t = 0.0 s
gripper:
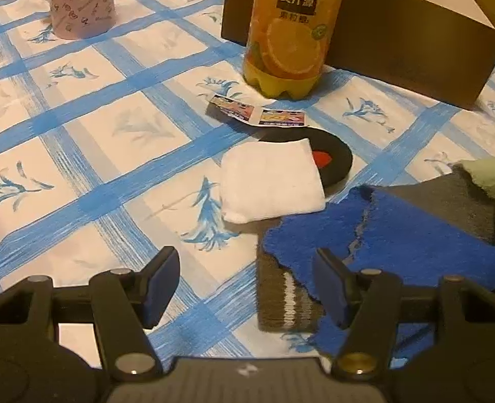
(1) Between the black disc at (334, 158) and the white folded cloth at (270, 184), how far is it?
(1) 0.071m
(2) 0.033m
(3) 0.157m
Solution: (1)
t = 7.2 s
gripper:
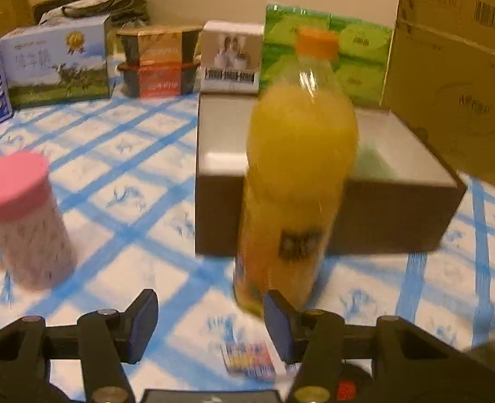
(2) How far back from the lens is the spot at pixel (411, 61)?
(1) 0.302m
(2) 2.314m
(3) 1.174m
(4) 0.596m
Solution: (4)
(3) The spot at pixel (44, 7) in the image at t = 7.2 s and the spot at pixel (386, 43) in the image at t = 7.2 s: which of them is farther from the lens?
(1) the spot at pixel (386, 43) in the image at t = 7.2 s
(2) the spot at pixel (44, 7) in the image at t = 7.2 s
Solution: (2)
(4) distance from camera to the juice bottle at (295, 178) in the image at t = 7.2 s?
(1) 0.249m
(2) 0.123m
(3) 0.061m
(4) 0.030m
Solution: (1)
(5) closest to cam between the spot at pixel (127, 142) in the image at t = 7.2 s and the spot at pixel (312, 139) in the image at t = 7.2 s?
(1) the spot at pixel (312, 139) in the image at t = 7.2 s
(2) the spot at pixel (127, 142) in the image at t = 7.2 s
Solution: (1)
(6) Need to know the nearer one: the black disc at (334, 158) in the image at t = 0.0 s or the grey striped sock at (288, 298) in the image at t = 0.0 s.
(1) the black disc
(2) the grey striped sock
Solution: (2)
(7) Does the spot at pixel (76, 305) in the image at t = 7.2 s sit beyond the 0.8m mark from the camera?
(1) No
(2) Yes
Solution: (1)
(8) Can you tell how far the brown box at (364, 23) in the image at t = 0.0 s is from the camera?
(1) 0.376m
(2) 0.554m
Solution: (1)
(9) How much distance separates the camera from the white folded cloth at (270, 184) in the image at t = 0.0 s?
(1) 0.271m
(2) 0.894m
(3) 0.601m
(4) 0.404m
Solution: (1)
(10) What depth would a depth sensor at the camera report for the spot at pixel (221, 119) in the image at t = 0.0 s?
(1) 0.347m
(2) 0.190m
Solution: (1)
